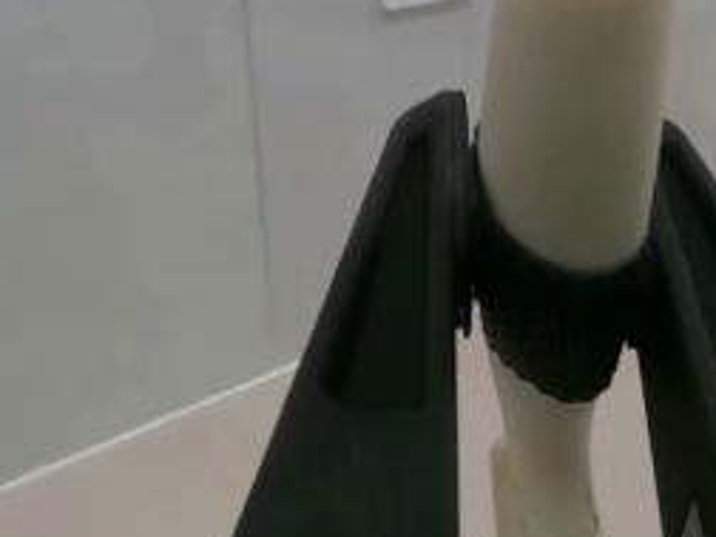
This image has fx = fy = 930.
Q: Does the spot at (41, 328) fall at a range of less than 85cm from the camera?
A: yes
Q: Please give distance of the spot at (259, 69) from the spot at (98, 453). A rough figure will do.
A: Estimated: 30cm.
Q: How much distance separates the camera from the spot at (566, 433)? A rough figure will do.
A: Estimated at 12cm.
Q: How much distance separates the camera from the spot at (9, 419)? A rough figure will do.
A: Around 65cm.
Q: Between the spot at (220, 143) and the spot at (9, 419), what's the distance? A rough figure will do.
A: About 23cm, straight-line.
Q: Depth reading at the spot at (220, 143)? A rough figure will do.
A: 66cm or so.
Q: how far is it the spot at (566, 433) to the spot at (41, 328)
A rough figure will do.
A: I'd say 57cm.
